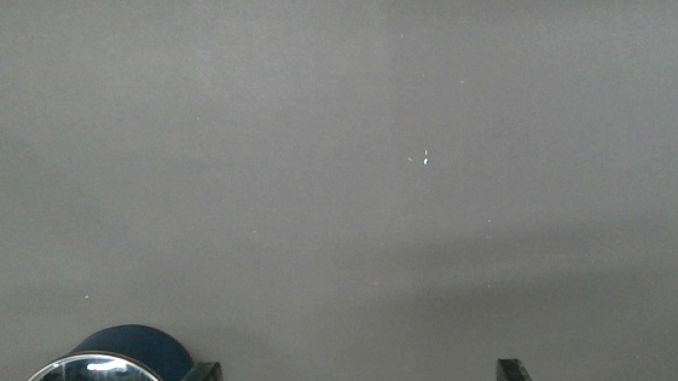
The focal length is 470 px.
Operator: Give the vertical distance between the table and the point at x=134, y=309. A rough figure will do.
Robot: ~0 inches
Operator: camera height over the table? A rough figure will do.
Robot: ~22 inches
